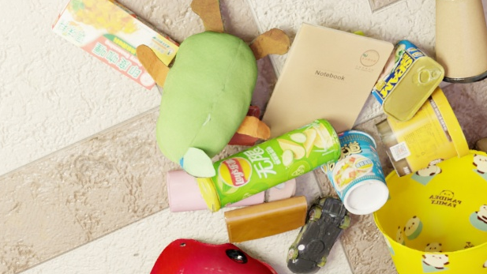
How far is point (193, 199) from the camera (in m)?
1.100
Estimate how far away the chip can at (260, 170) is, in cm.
108.0
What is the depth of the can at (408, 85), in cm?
108.6
